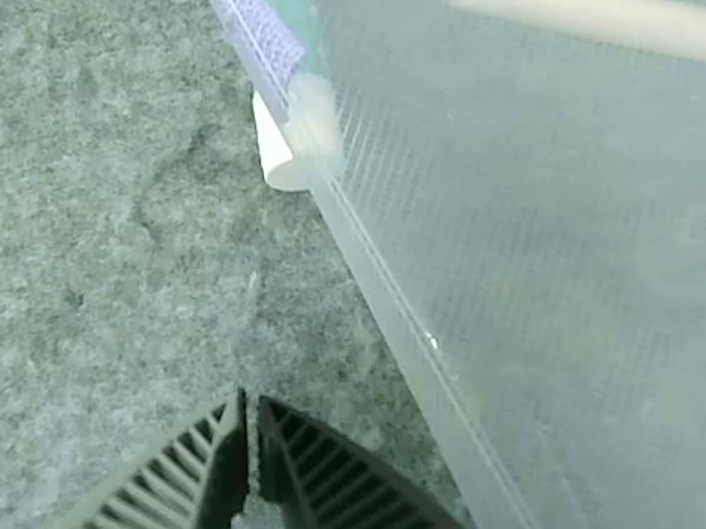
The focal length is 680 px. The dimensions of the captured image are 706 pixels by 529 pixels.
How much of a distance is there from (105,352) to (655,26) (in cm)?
15.4

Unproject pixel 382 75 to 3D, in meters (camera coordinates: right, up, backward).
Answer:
(0.007, 0.048, -0.175)

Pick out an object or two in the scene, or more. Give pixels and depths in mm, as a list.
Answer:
- stick (601, 14): 174 mm
- pouch (541, 271): 156 mm

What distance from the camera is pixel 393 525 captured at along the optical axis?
9.3 centimetres

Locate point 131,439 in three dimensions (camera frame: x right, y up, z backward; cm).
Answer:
(-5.1, -4.0, -15.1)

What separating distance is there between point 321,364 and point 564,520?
6.0 cm

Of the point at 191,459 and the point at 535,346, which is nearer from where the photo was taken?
the point at 191,459

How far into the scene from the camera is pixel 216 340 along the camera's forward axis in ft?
0.519

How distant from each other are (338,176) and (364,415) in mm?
61

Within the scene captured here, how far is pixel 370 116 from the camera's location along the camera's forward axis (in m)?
0.173

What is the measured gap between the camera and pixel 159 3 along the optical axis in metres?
0.190

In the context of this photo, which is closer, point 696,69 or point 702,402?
point 702,402

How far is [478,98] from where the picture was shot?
0.171 metres

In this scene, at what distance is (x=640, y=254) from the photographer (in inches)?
6.20

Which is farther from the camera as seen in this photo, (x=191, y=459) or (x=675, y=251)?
(x=675, y=251)

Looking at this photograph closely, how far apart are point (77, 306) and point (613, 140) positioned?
0.134 m

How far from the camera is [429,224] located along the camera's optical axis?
165 mm

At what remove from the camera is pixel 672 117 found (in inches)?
6.61
